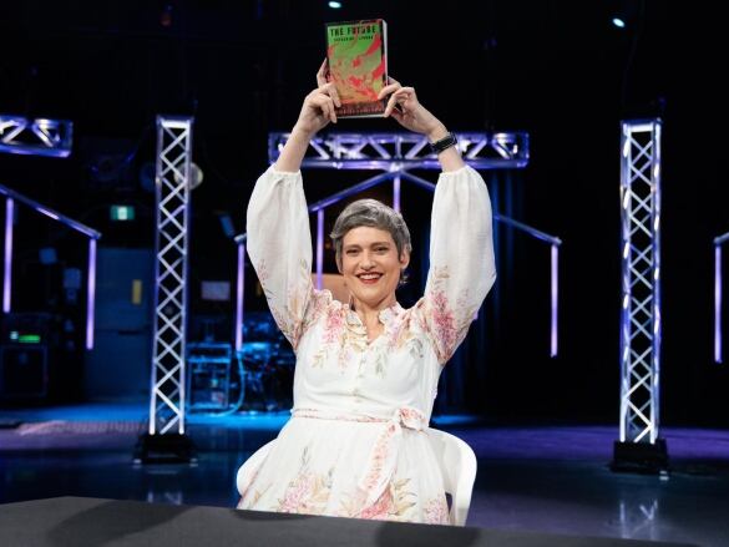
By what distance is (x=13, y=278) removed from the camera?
11128 mm

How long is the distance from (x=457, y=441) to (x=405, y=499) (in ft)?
0.69

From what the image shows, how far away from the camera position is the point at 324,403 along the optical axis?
1726 mm

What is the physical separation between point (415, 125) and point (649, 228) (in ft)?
15.8

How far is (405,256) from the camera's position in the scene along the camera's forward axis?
185 centimetres

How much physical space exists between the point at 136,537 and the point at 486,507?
3.99 m

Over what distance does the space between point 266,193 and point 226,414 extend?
8.69 meters

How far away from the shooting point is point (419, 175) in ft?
36.0

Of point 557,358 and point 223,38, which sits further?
point 557,358

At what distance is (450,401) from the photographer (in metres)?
11.2

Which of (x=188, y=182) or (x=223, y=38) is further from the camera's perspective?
(x=223, y=38)

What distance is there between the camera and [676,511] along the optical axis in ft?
16.0

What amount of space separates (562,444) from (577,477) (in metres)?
1.90

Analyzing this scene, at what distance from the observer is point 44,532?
1.15 metres

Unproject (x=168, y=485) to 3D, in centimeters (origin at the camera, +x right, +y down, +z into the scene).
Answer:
(-114, 123, 548)

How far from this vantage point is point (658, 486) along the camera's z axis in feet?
18.6

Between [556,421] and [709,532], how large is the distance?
557cm

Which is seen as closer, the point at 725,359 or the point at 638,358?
the point at 638,358

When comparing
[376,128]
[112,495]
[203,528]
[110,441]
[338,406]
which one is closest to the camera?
[203,528]

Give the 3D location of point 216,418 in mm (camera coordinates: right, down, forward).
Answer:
(-1547, 1508, 9806)

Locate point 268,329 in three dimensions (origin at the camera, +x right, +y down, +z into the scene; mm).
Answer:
(-1093, 639, 10704)

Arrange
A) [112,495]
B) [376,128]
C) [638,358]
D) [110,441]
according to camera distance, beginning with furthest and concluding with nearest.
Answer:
[376,128] → [110,441] → [638,358] → [112,495]

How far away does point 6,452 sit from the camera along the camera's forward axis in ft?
22.4
